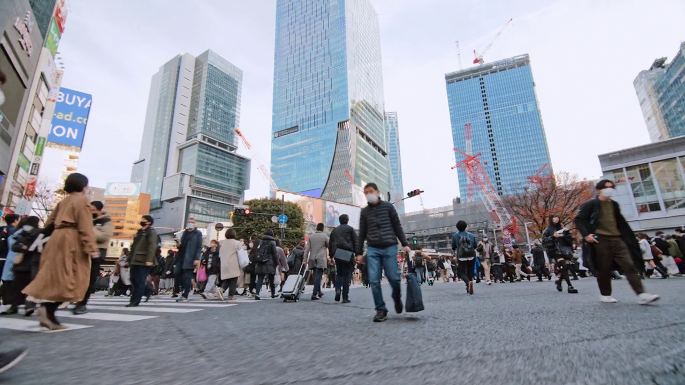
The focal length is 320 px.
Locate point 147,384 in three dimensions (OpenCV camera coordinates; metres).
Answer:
(-0.89, 0.88, 1.49)

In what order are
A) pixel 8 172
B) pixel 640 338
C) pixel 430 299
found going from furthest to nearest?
pixel 8 172
pixel 430 299
pixel 640 338

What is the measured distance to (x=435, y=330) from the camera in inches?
107

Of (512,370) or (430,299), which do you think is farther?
(430,299)

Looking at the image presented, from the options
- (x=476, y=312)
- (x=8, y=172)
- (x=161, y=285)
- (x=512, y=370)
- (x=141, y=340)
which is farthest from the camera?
(x=8, y=172)

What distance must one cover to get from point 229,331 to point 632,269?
188 inches

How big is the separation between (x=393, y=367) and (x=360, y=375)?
0.21 metres

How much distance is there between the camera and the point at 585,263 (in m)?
4.55

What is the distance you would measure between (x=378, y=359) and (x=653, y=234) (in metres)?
38.7

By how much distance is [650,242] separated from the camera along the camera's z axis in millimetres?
11805

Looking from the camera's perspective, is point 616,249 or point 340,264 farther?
point 340,264

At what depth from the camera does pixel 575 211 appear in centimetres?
2912

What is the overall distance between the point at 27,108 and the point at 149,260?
112ft

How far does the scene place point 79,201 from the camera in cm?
340

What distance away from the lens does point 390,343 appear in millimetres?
2254

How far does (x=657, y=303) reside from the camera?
375 cm

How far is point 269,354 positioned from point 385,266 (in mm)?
2078

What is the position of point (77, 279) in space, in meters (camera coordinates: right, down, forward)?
(-2.70, 0.89, 3.30)

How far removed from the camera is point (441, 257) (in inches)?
886

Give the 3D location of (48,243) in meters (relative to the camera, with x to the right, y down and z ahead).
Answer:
(-2.94, 0.51, 3.23)

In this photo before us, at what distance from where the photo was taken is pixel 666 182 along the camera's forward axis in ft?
93.4

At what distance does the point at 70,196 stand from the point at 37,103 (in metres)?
38.9
